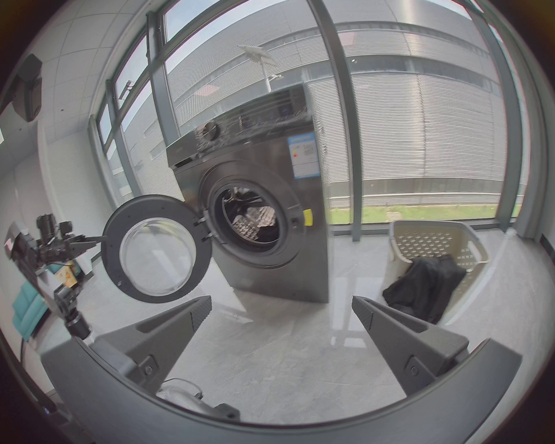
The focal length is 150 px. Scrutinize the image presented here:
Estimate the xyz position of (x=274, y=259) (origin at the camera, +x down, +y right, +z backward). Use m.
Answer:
(0.150, -0.011, -0.600)

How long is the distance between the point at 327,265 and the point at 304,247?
11.7cm

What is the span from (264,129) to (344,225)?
0.971 meters

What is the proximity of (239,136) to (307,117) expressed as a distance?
7.49 inches

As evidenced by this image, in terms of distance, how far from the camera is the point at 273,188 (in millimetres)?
447

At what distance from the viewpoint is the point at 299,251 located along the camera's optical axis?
1.750 ft

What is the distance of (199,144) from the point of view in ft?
1.422

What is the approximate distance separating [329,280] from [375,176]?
761 mm

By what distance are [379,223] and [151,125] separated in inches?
98.57

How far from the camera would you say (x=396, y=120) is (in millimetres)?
639

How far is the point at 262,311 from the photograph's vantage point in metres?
0.703

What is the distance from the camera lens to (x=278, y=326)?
0.613m

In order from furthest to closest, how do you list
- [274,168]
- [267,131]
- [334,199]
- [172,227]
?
[334,199] > [172,227] > [274,168] > [267,131]

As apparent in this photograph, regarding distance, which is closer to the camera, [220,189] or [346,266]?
[220,189]

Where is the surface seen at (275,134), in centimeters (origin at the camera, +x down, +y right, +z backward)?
(-22.6, -0.5, -35.3)

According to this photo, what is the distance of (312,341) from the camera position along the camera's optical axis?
1.698ft

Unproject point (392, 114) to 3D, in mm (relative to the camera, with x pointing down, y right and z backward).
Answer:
(-637, 679, -633)

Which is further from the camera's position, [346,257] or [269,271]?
[346,257]

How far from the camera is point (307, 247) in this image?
508 mm

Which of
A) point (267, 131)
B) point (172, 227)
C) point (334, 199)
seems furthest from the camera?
point (334, 199)

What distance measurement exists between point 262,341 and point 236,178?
0.686 m

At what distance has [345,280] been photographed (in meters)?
0.750

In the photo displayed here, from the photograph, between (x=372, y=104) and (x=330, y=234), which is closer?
(x=330, y=234)
